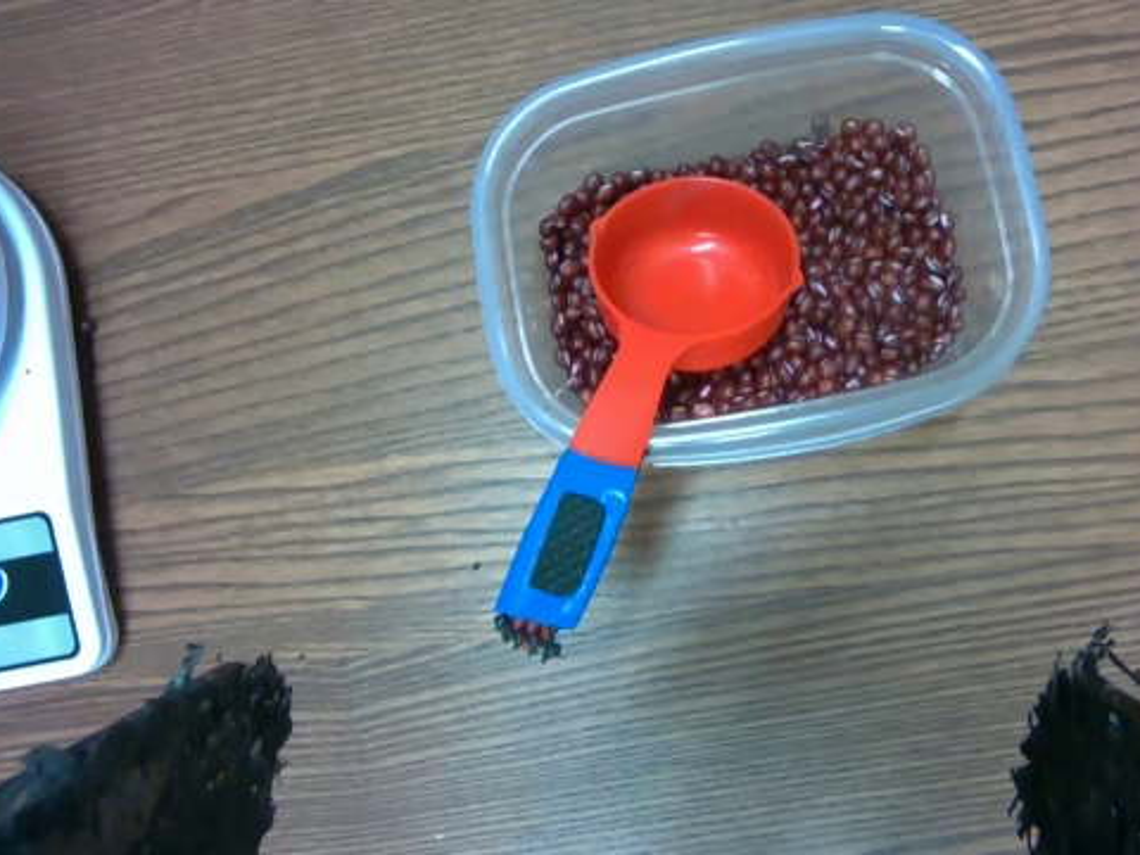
Q: Determine the length of the blue grip located at column 559, row 566. [inches] Answer in JSON.
A: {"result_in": 1.7}
Q: the blue grip located at column 559, row 566, width
[inches] Answer in JSON.
A: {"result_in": 0.9}
Q: Estimate the distance between the camera and the scoop located at column 697, row 274. [inches] Answer in JSON.
A: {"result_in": 10.3}
Q: Which of the blue grip located at column 559, row 566 and the container located at column 689, row 103 is at the greater distance from the camera? Answer in JSON.
A: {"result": "container"}
